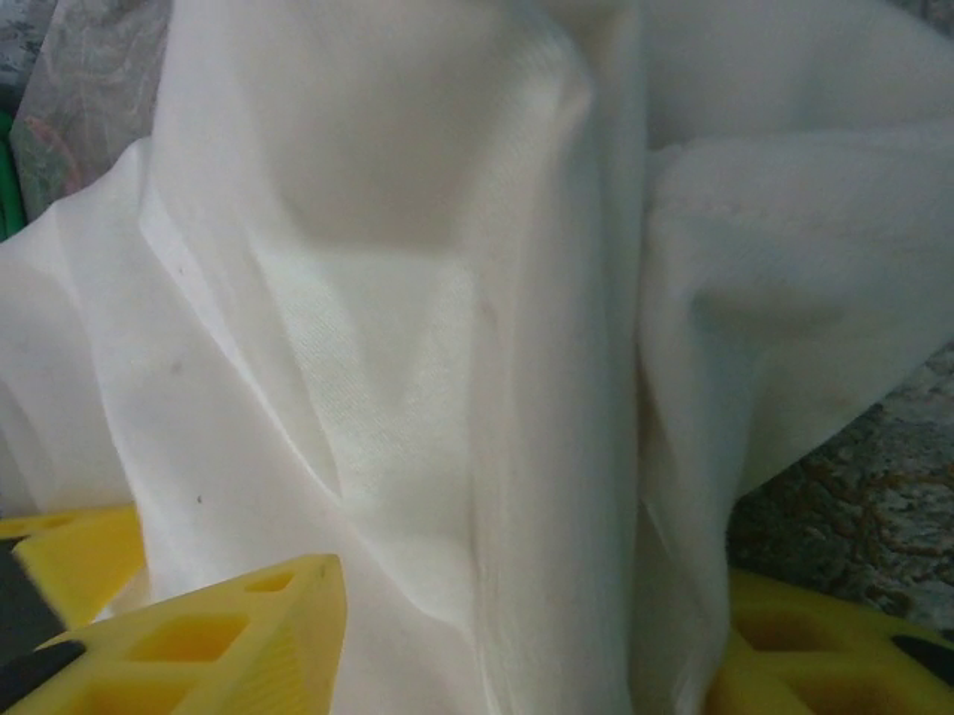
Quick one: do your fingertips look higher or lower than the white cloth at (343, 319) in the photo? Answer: Lower
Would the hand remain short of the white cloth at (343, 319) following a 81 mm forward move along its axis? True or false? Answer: false
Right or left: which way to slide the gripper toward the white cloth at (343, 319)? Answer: Left!
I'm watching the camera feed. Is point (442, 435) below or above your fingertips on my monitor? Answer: Above
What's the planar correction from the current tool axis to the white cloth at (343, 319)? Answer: Left by 27 mm, up by 31 mm
